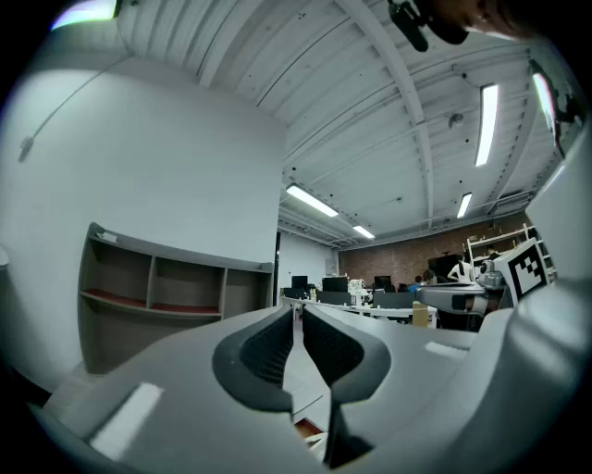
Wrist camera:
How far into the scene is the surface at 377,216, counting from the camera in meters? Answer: 3.52 meters
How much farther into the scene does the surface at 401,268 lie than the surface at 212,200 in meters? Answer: 3.43 meters
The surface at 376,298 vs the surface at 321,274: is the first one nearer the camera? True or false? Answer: True
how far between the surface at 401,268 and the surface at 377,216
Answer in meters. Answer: 2.30 meters
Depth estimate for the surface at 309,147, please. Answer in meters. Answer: 1.72 meters
